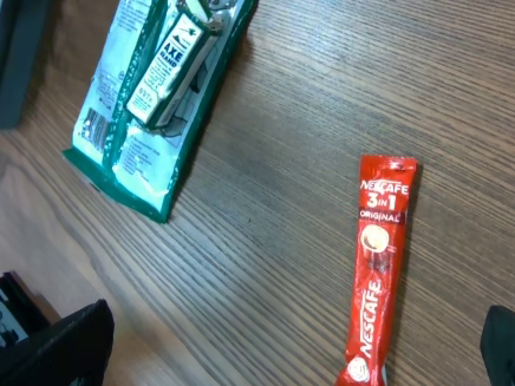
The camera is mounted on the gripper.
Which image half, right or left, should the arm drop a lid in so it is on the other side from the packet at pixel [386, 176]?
Left.
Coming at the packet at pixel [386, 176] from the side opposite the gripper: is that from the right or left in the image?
Right.
